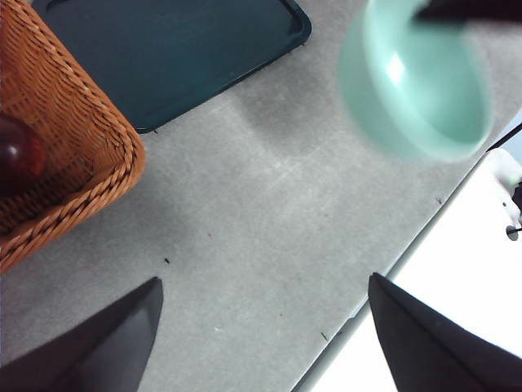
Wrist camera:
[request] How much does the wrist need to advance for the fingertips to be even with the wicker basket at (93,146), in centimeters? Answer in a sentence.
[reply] The approach-axis offset between the TCP and the wicker basket at (93,146) is 18.6 cm.
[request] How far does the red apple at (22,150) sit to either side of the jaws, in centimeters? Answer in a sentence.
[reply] Centering the tool tip on the red apple at (22,150) calls for a sideways translation of 16.5 cm left.
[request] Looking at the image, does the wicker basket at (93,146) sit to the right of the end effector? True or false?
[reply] false
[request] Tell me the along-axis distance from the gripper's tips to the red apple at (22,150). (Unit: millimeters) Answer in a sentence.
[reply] To be level with the red apple at (22,150), the gripper must still advance 139 mm.
